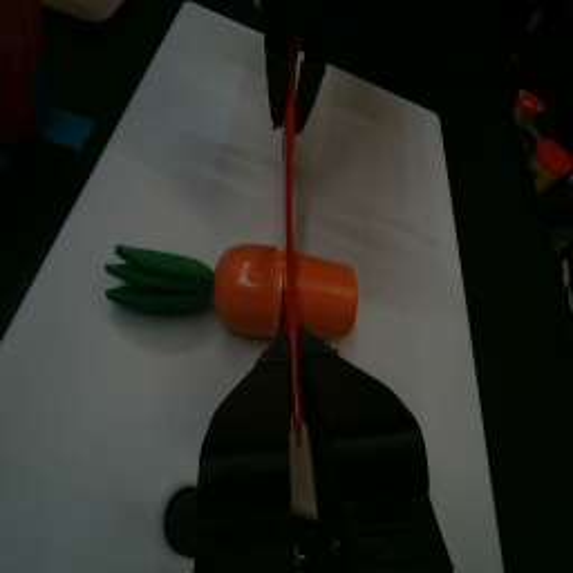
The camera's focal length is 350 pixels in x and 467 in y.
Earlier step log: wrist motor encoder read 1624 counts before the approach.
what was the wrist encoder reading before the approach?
1624 counts
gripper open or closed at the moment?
Closed on the red blade
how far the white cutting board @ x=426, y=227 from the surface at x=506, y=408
approx. 122 mm
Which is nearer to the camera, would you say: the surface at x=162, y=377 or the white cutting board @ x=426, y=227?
the surface at x=162, y=377
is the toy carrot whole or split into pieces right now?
Split or being split at the red blade
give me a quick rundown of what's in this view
A dark gripper is holding a thin red blade over an orange toy carrot with green leaves. The carrot lies on a white board on a dark surface. Some red or orange items are partly visible in the dim background at the edges.
